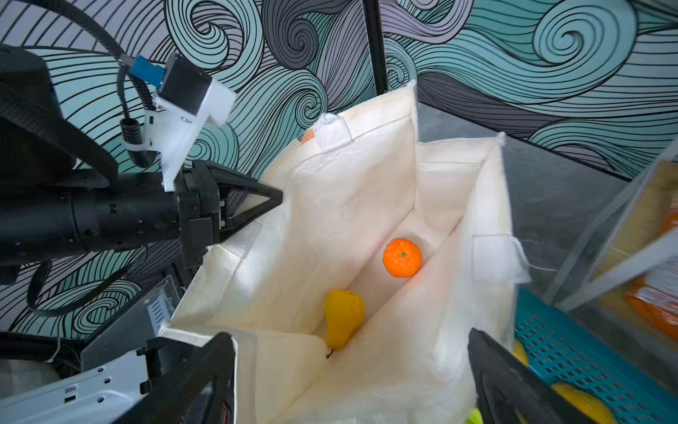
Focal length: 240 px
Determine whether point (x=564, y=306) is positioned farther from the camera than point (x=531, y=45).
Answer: No
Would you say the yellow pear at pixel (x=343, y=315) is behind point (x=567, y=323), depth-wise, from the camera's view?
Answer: Yes
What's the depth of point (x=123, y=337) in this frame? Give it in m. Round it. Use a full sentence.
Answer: From where the picture was taken, point (x=123, y=337) is about 0.53 metres away.
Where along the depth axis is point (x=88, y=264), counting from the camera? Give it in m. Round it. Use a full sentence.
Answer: Point (x=88, y=264) is at a depth of 0.49 metres.
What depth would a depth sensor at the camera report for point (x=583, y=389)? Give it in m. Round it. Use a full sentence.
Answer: The estimated depth of point (x=583, y=389) from the camera is 0.29 metres.
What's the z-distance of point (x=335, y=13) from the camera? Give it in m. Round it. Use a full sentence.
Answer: The z-distance from the camera to point (x=335, y=13) is 0.58 metres.
